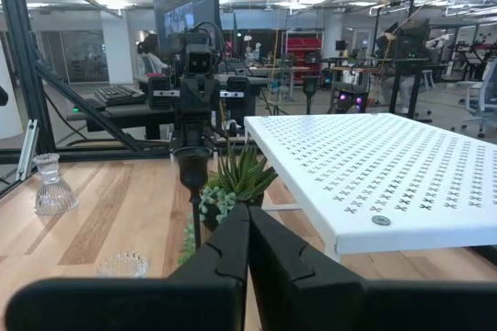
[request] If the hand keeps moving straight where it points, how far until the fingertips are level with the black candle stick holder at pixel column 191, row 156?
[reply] 13.1 centimetres.
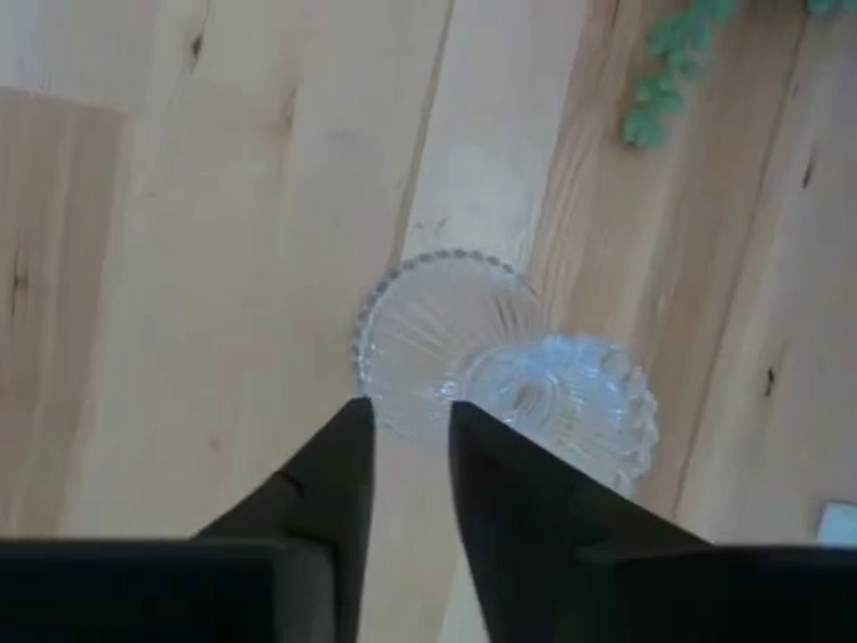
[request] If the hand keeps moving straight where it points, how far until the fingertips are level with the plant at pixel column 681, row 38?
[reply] 11.4 centimetres.
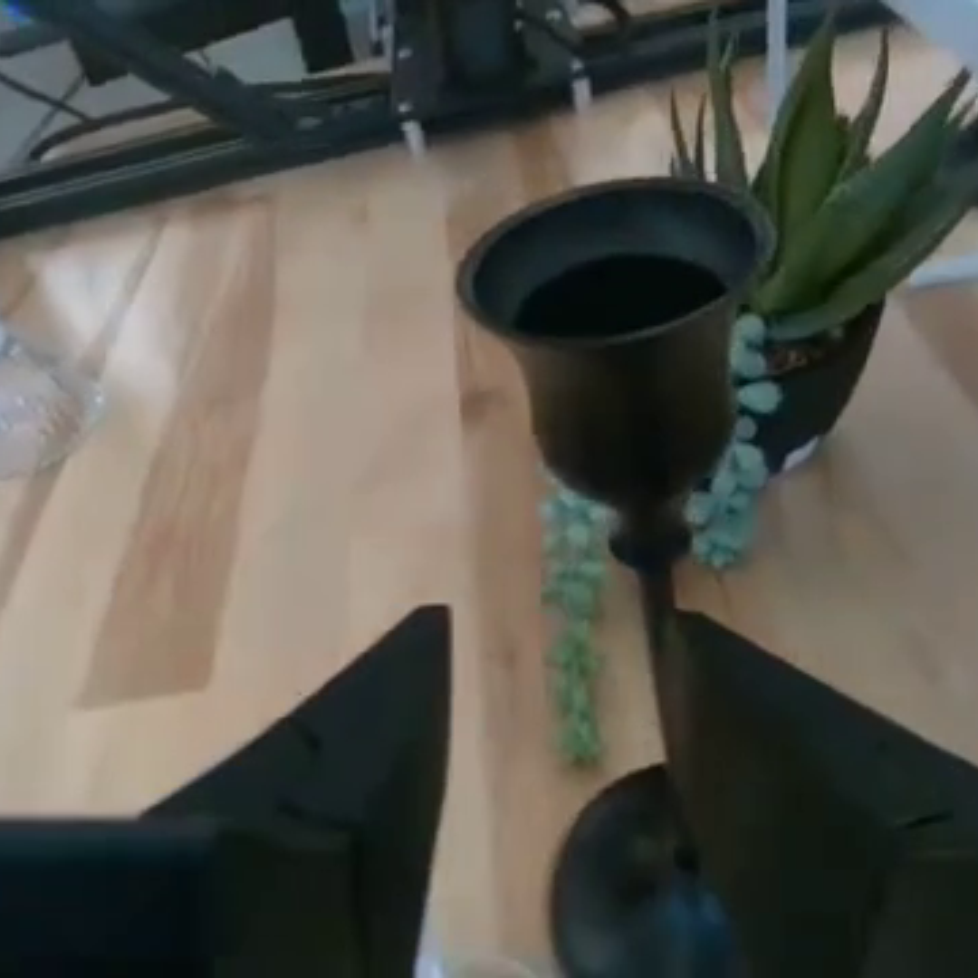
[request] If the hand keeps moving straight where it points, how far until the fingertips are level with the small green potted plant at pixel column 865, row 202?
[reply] 12.8 centimetres.
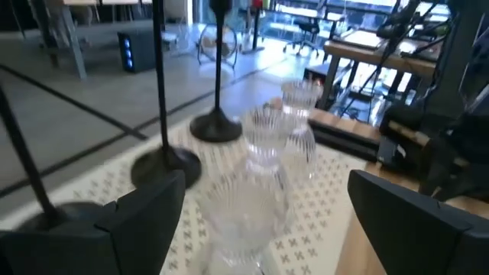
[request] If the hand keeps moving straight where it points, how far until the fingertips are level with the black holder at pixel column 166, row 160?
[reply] 12.9 centimetres.
